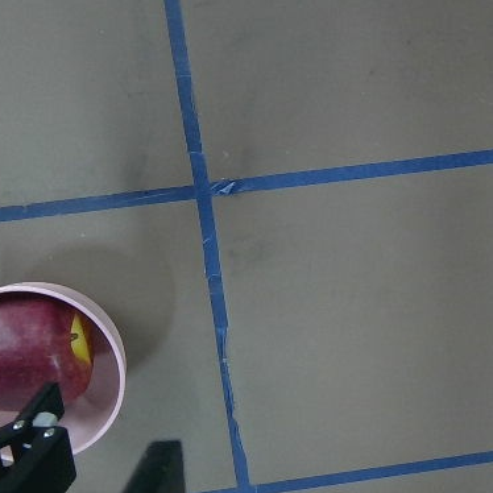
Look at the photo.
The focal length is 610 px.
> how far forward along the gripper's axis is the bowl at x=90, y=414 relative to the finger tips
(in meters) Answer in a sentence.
That'd be 0.237 metres.
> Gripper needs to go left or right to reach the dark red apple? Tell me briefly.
My answer: left.
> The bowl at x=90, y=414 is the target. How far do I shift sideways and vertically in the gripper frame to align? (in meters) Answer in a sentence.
It's 0.167 metres left and 0.090 metres down.
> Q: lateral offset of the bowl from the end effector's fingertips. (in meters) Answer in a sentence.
That's 0.167 metres left.
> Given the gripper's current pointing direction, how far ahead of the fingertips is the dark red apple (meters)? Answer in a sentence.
I'd say 0.199 metres.
